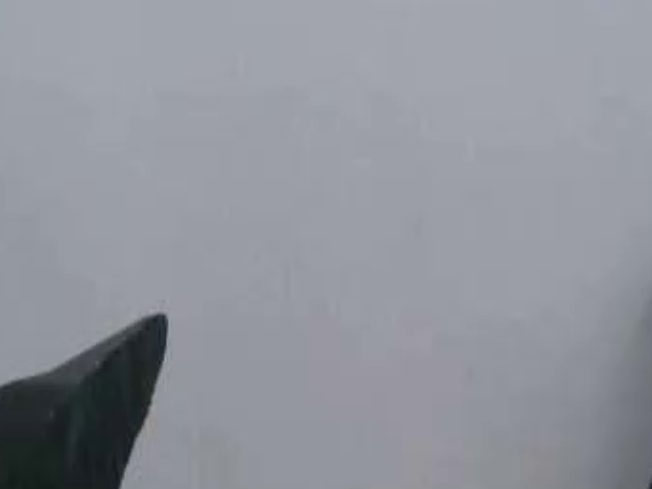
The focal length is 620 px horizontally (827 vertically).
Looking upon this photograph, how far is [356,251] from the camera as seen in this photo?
0.433 metres

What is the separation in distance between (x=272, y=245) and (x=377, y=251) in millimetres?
73

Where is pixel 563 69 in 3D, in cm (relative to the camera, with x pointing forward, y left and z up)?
(42.6, -16.3, 9.0)

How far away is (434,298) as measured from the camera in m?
0.428

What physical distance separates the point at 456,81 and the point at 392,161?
0.195 ft

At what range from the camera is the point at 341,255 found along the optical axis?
0.434m

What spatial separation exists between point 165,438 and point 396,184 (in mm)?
211

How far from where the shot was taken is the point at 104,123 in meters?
0.446

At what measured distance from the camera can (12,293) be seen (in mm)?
448

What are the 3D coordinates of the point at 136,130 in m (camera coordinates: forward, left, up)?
(0.445, 0.129, 0.058)

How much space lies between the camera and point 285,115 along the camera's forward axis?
0.438 m

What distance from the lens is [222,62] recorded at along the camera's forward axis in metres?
0.442

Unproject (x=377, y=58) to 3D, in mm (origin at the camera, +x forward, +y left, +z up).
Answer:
(435, -36, 95)

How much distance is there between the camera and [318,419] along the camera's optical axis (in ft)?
1.415

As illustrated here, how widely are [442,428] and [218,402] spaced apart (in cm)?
15.8

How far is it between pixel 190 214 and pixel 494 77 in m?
0.221

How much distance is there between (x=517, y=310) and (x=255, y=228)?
187mm

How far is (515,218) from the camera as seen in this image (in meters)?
0.426
